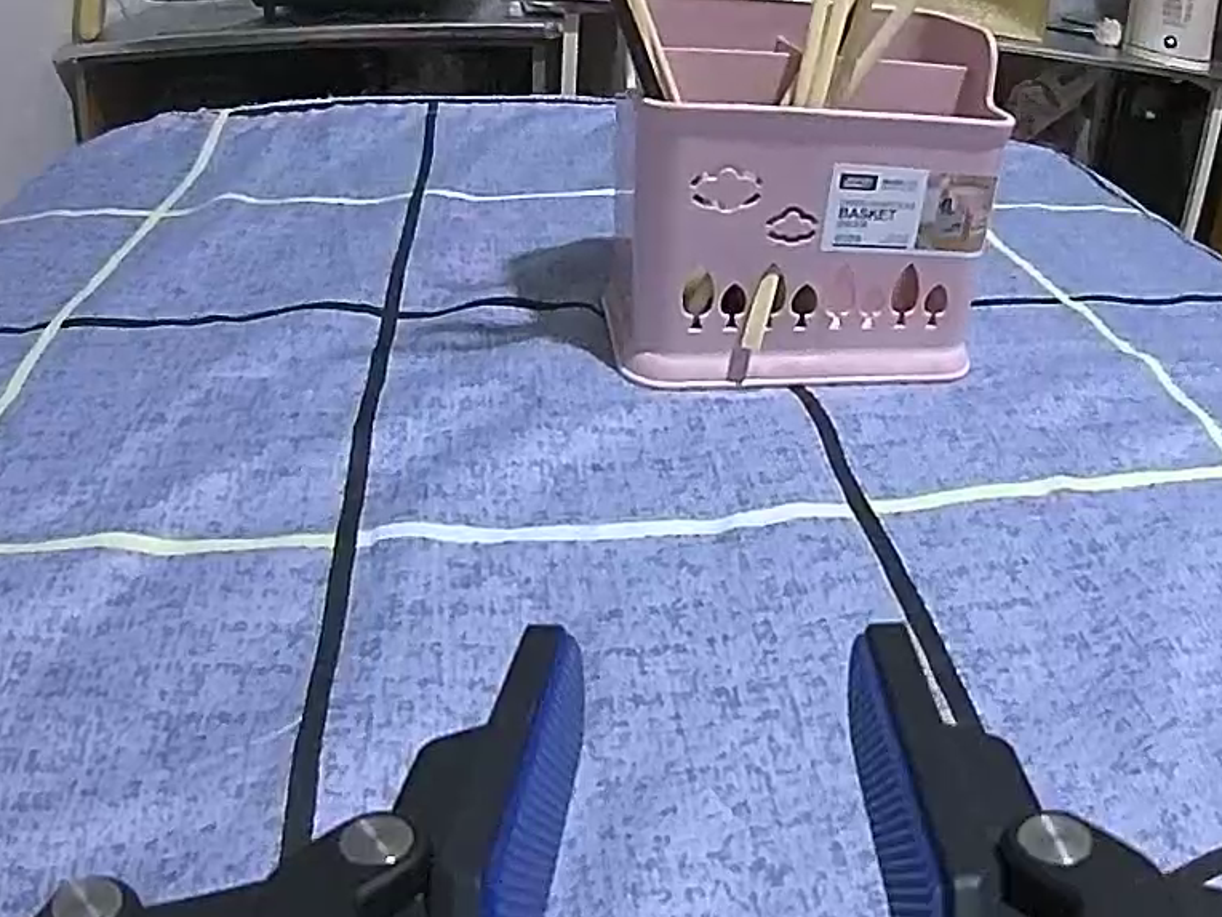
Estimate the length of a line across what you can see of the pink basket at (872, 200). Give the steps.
Actual size ≈ 14.4 cm
Opposite edges: (618, 187), (990, 205)
Size in pixels = sqrt((990 - 618)^2 + (205 - 187)^2) = 372 px
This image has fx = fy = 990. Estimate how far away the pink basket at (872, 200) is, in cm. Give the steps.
Distance from the camera = focal length * actual size / size in pixels = 990 * 14.4 / 372 = 38.3 cm
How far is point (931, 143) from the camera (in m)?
0.352
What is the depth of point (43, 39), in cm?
104.6
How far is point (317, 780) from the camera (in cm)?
20.1
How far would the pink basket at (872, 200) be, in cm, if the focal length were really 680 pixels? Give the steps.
Distance from the camera = focal length * actual size / size in pixels = 680 * 14.4 / 372 = 26.3 cm
